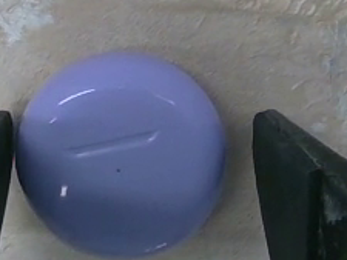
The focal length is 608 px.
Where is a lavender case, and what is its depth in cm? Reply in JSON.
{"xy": [119, 162], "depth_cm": 13.3}
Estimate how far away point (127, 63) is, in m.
0.137
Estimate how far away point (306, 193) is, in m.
0.103
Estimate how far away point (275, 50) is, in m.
0.151
